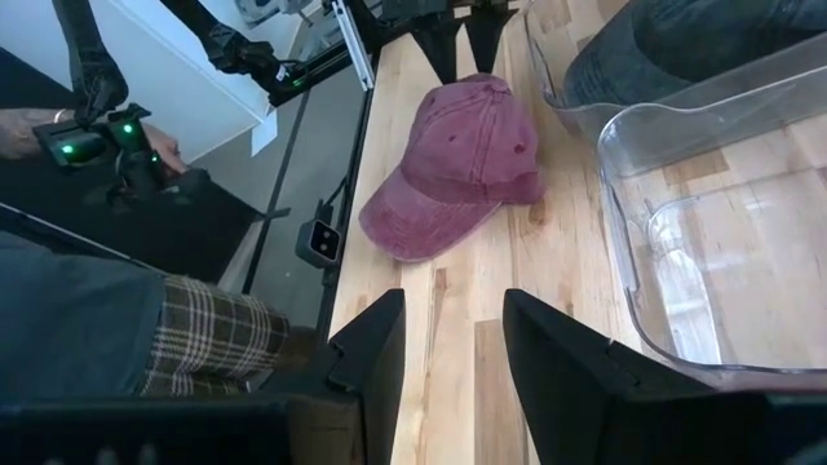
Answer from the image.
In normalised coordinates running from -1 at the right edge to +1 at the left edge, is the grey shirt located at 82,302's horizontal coordinate negative or positive? -> Positive.
To drag the grey shirt located at 82,302 away from the centre of the photo, which way should it be pulled, right or left? -> Left.
